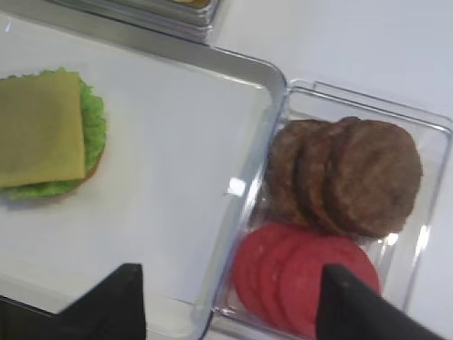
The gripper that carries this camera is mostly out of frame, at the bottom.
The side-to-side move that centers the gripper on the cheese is six inches to the left.
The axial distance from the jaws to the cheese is ten inches.
